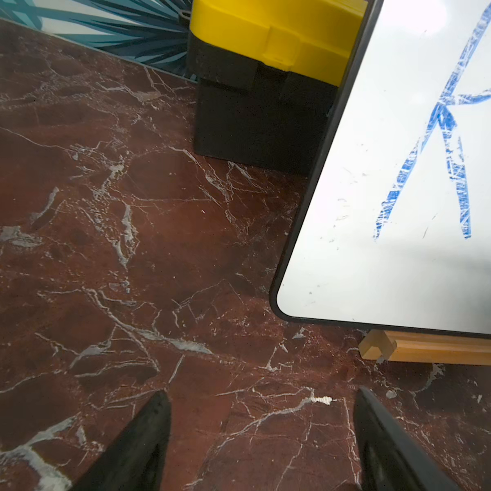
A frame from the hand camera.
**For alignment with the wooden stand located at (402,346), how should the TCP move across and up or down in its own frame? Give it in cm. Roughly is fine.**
Move the gripper 12 centimetres right and 9 centimetres down.

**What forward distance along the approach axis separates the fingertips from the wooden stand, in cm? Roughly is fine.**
Looks like 11 centimetres.

